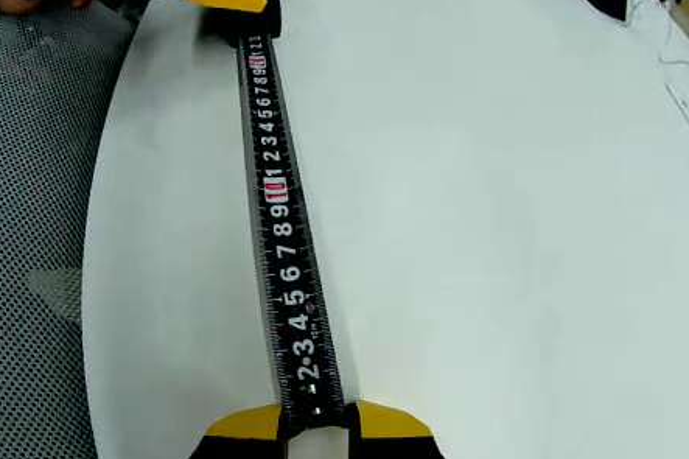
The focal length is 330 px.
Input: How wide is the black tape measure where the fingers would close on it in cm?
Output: 2.1
